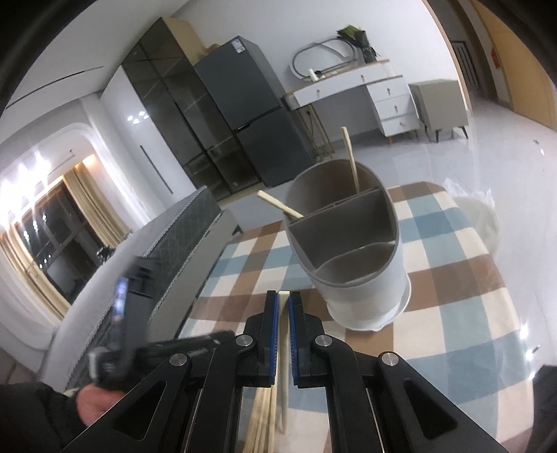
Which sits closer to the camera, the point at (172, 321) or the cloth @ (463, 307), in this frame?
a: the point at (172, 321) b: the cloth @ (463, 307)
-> b
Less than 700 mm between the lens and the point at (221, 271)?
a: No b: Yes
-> b
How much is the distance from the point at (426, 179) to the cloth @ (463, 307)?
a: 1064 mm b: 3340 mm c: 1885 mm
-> a
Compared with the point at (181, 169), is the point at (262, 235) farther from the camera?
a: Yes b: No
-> b
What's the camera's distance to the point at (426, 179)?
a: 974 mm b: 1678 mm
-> a
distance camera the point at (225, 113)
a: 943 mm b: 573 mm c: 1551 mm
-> c
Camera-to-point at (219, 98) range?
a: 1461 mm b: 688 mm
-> a
